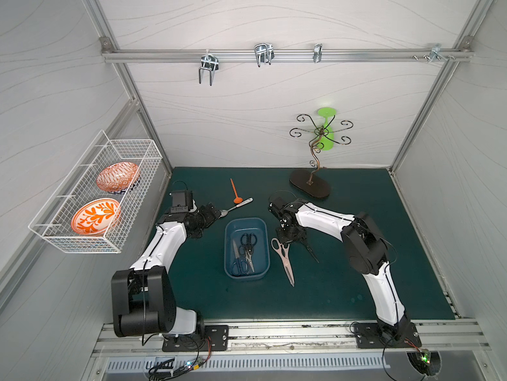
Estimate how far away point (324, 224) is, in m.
0.632
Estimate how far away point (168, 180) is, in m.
1.237
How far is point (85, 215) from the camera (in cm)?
63.1
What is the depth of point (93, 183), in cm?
69.6
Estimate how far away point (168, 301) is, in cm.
45.5
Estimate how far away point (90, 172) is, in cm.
68.8
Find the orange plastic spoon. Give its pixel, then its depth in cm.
(238, 199), 110.0 cm
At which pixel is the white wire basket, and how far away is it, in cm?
(95, 210), 64.7 cm
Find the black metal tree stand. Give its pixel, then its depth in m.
(310, 183), 1.150 m
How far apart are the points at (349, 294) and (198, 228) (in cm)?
57.6
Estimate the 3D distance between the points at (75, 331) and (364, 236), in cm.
84.6
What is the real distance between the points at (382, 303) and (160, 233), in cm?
59.6
